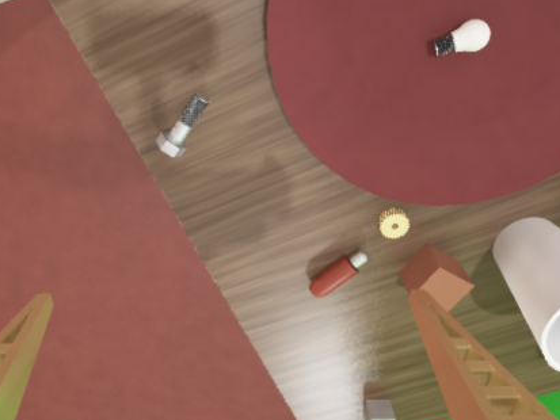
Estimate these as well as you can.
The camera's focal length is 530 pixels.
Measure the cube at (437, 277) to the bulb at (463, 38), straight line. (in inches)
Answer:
about 6.8 inches
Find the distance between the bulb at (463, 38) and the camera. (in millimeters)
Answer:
about 344 millimeters
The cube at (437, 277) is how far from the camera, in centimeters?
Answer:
about 41.6 centimeters
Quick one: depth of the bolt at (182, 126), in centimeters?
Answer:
about 36.5 centimeters
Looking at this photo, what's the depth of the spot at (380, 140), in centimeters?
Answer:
about 38.5 centimeters
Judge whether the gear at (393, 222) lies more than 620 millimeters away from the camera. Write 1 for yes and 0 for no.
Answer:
0
